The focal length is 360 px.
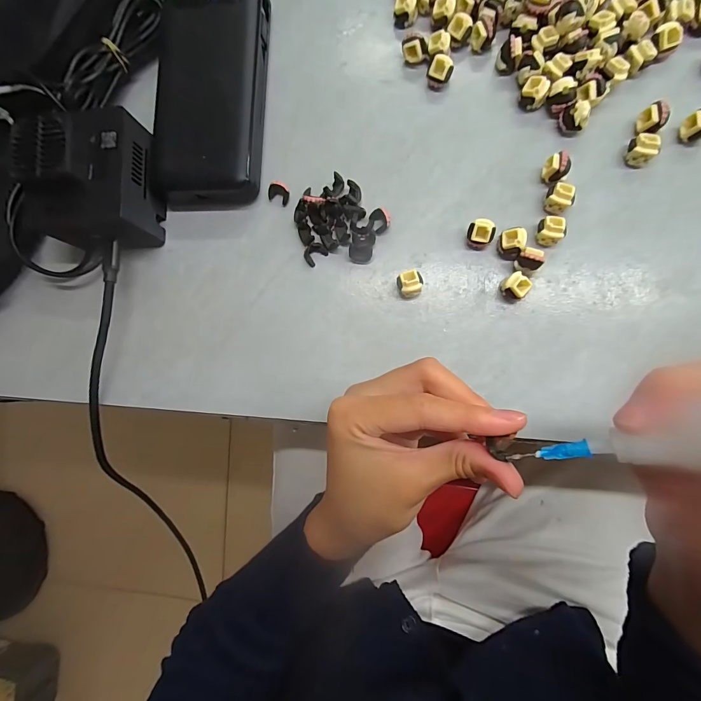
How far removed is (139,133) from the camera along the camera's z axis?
0.24 metres

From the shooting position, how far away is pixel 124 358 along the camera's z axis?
26.5 cm

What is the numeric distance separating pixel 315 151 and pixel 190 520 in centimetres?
106.8

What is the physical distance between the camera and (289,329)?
250 millimetres

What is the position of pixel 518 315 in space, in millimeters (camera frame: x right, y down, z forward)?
(108, -23, 229)

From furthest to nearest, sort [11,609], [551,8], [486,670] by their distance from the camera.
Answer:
1. [11,609]
2. [486,670]
3. [551,8]

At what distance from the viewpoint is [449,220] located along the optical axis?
0.24 m

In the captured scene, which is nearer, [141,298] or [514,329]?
[514,329]

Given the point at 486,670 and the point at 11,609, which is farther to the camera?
the point at 11,609

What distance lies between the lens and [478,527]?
42.5cm

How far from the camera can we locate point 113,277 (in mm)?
246

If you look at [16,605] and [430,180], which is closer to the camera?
[430,180]

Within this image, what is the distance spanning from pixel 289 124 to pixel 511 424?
251 mm

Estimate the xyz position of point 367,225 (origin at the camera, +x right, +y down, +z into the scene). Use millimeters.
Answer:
(11, -85, 243)

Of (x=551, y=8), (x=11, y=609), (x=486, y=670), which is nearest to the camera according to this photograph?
(x=551, y=8)

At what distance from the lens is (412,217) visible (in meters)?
0.24

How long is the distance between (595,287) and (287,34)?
284 mm

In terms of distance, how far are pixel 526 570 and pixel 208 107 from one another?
513mm

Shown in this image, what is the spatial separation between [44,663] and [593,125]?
171.3 cm

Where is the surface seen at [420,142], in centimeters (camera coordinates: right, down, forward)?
(4.9, -14.5, 24.8)

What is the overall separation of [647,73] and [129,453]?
111.4 cm

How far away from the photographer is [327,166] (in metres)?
0.25

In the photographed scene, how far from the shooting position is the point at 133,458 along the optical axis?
92.6 cm
